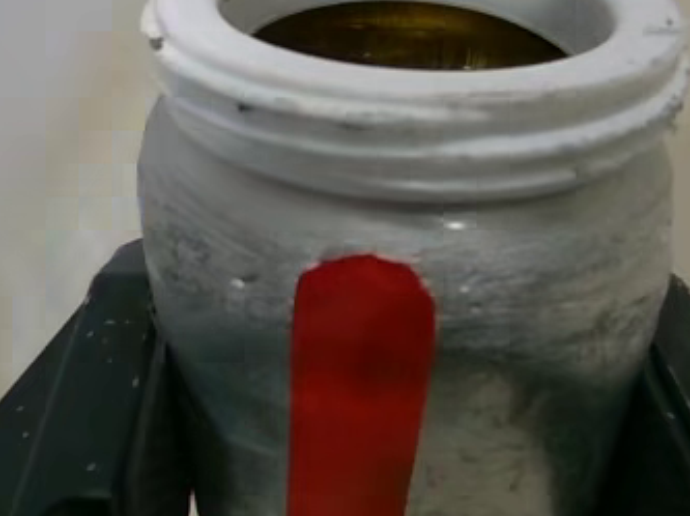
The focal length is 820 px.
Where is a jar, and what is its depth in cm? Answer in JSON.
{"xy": [411, 322], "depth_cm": 5.6}
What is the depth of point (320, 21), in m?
0.075
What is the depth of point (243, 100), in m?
0.055
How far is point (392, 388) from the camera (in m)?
0.058
